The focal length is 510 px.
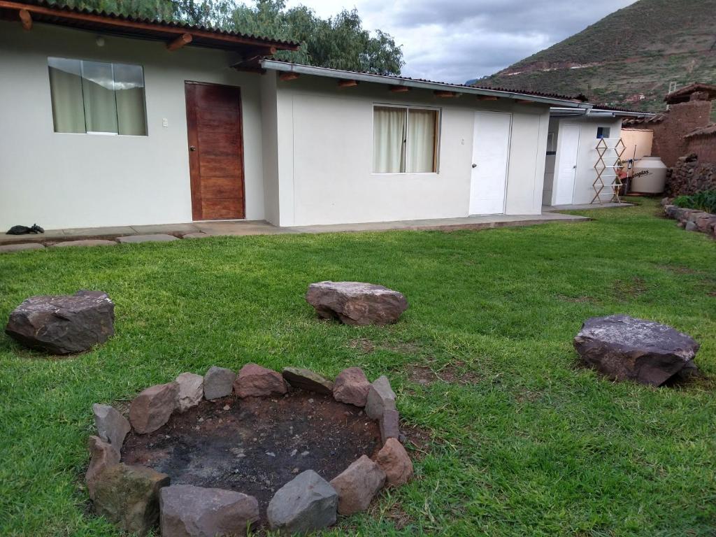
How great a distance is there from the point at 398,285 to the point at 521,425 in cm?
258

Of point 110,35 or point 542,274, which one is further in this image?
point 110,35

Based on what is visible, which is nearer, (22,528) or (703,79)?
(22,528)

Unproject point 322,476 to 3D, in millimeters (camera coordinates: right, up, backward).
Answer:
(-152, -895, -2195)

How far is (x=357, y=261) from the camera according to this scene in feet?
19.6

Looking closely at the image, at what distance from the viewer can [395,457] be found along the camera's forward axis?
2.13 meters

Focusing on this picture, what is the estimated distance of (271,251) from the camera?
6312 millimetres

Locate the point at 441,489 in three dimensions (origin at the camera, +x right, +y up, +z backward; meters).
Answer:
(0.34, -0.91, -2.10)

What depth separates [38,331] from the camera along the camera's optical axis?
3146 millimetres

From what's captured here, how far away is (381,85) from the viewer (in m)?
9.05

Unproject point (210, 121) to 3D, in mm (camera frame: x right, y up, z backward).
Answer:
(-2427, 2427, -8414)

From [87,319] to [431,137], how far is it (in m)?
7.92

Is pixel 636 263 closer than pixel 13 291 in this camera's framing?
No

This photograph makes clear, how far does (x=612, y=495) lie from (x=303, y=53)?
20.0 m

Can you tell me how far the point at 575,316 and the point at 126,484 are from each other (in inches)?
142

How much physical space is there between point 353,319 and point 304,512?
2.08 metres

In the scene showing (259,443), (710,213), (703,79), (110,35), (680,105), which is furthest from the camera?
(703,79)

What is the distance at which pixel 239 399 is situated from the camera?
9.16 ft

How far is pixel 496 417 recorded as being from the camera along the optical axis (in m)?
2.59

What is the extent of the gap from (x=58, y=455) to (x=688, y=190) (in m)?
15.8

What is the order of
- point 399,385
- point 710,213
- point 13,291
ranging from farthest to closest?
1. point 710,213
2. point 13,291
3. point 399,385

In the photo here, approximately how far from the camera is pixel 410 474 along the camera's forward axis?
7.08 feet

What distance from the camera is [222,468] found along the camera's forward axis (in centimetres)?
223
